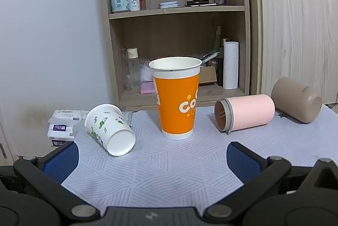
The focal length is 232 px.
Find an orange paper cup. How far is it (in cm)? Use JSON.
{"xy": [178, 99], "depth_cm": 38.1}
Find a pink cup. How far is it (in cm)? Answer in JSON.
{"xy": [245, 113], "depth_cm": 39.6}
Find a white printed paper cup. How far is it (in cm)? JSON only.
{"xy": [110, 129], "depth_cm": 36.6}
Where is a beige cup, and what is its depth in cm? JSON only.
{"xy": [296, 99], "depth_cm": 40.1}
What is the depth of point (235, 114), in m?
0.39
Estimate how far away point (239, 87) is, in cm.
85.6
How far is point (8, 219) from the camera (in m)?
0.05
